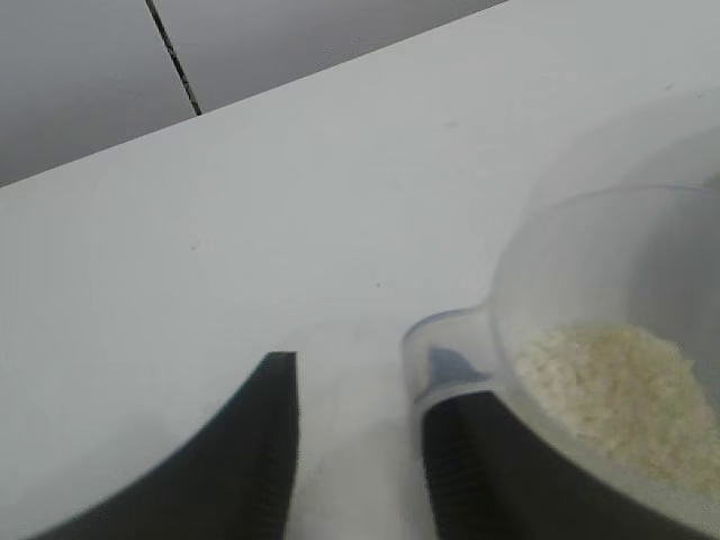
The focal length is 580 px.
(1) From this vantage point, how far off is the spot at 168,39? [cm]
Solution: The camera is 39.3 cm from the spot at 168,39.
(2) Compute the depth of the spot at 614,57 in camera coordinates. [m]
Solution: Roughly 0.337 m.
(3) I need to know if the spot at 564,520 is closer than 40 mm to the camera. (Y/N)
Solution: N
